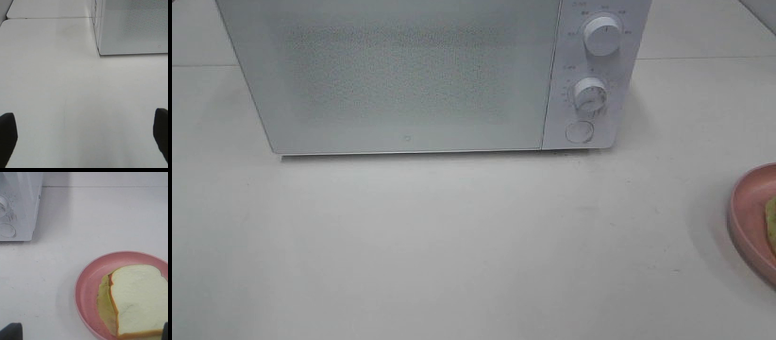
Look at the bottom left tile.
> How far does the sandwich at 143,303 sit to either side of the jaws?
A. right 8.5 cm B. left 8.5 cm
A.
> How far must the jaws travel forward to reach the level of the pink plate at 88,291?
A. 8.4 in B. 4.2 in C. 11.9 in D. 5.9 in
C.
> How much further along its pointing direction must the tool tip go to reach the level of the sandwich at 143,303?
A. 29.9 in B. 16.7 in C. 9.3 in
C.
